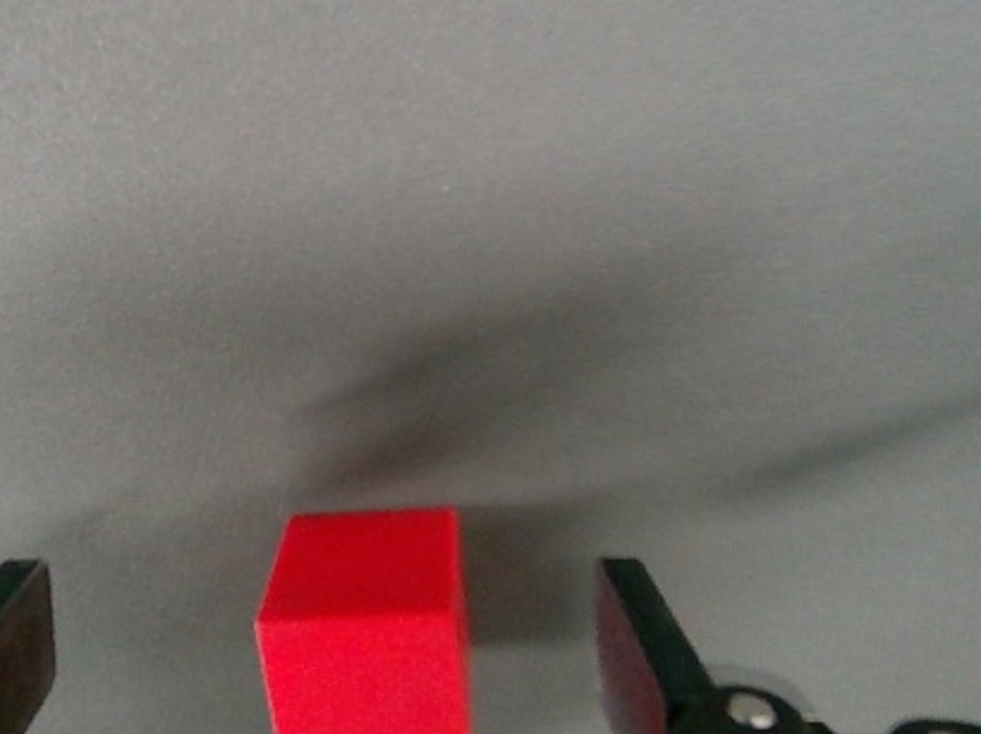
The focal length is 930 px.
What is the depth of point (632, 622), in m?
0.127
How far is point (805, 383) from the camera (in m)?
0.174
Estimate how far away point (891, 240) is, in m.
0.166
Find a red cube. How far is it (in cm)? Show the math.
Pixel: (362, 620)
Opposite edges: (262, 648), (468, 640)
Size in pixels = √((468 − 262)² + (648 − 640)²) = 206 px
Real size ≈ 3.4 cm
Distance from the camera = focal length × real size / size in pixels = 930 × 3.4 / 206 = 15.3 cm
